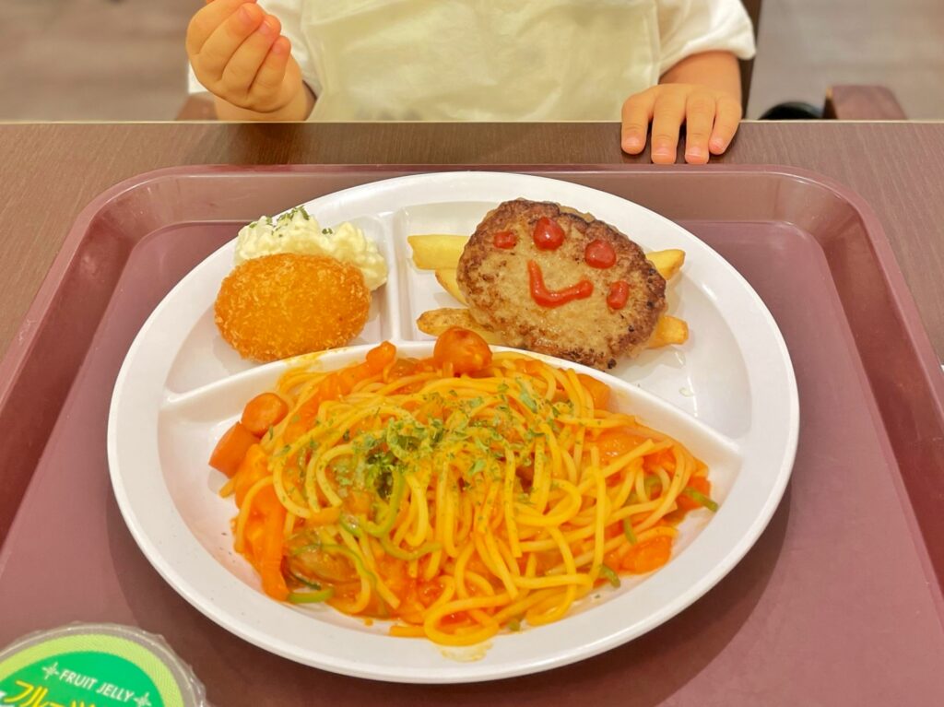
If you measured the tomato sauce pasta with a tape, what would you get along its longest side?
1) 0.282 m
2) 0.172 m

2)

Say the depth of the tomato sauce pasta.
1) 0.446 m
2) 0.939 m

1)

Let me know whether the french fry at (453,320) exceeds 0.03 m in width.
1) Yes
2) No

2)

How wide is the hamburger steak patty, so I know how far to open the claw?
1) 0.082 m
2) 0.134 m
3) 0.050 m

1)

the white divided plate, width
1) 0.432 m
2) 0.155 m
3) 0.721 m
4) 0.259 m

4)

